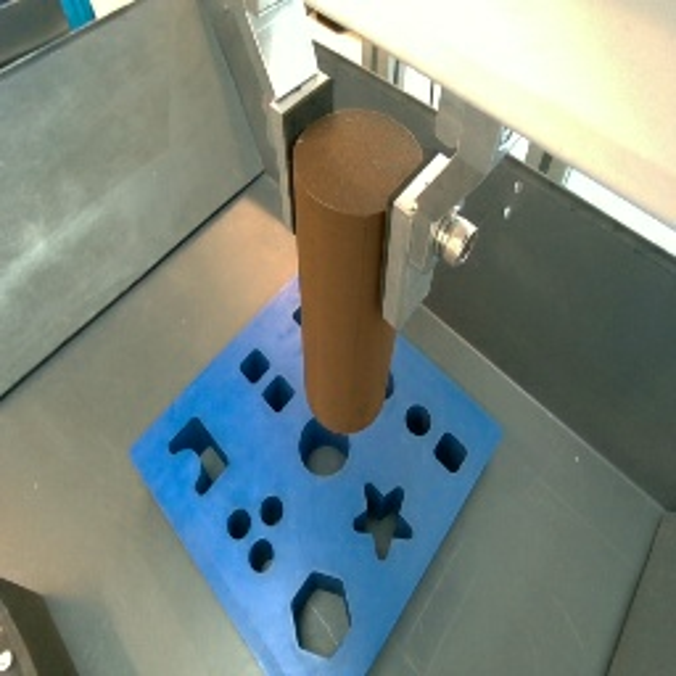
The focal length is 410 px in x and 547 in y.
Are the camera and the blue block near (291,505) more than 20 cm apart?
[A] No [B] Yes
Answer: [B] Yes
Can you tell how far the spot at pixel (125,178) is from the camera?
[A] 106.4 cm [B] 49.9 cm [C] 226.6 cm
Answer: [B] 49.9 cm
Would you say the spot at pixel (183,262) lies more than 90 cm from where the camera is?
[A] No [B] Yes
Answer: [A] No
How much further from the camera does the spot at pixel (85,204) appear to be than the spot at pixel (476,151)?
[A] 18.7 cm [B] 9.3 cm [C] 37.4 cm [D] 4.7 cm
Answer: [C] 37.4 cm
